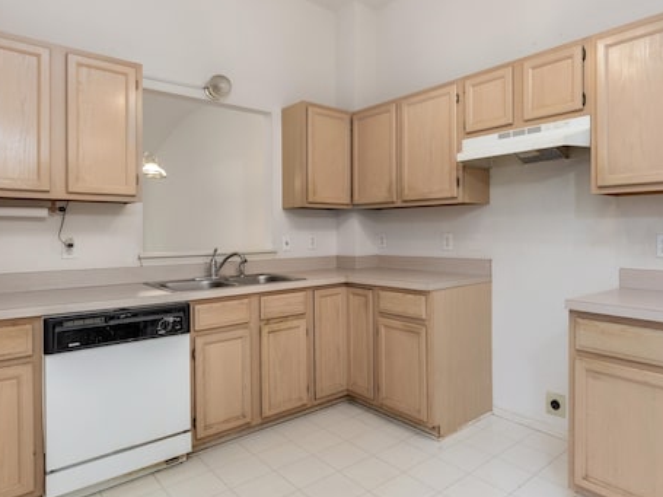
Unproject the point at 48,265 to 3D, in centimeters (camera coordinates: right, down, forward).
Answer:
(-152, 9, 259)

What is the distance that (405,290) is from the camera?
269 centimetres

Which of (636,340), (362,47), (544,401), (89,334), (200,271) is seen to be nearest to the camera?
(636,340)

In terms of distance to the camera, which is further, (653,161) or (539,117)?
(539,117)

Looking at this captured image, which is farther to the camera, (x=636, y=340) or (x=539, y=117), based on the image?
(x=539, y=117)

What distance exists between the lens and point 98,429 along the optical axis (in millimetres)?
2223

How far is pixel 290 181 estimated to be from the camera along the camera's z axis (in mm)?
3405

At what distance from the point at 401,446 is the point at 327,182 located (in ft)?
6.13

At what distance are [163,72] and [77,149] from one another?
2.92 feet

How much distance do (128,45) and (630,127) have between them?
287 cm

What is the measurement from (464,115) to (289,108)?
4.61 feet

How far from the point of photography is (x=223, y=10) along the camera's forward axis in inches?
127

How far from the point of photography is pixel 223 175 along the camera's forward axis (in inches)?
150

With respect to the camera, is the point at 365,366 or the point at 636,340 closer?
the point at 636,340

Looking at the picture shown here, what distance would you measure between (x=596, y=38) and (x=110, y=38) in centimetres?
274

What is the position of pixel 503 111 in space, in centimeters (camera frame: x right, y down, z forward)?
(98, -78, 241)

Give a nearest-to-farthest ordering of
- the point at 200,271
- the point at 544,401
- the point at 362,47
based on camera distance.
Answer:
the point at 544,401 < the point at 200,271 < the point at 362,47

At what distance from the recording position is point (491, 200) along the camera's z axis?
113 inches

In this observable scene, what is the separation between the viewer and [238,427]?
106 inches

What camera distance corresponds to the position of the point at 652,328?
161 cm

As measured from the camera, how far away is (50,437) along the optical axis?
2.12 metres

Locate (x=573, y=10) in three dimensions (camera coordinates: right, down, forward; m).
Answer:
(1.42, -1.39, 2.40)

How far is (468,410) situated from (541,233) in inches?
47.0
